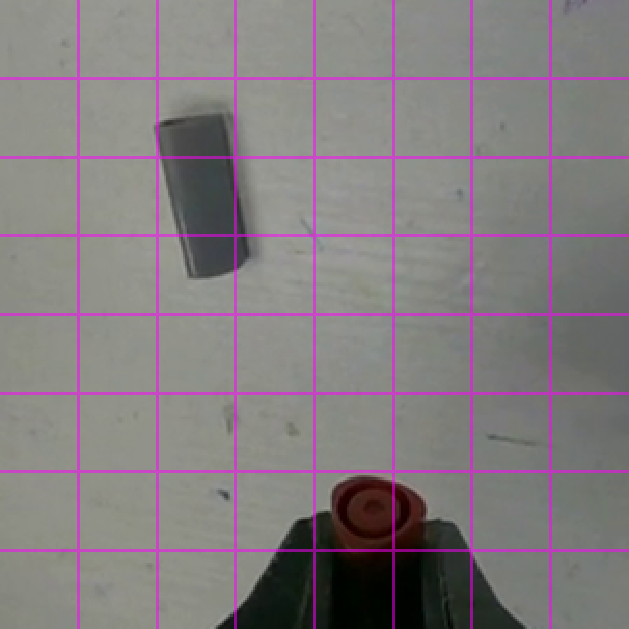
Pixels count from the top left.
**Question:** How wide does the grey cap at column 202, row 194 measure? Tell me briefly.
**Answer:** Maybe 1.3 cm.

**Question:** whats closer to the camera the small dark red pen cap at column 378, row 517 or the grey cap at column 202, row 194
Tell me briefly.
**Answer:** It's the small dark red pen cap.

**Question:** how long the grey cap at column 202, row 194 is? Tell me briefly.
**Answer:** It measures roughly 3.1 cm.

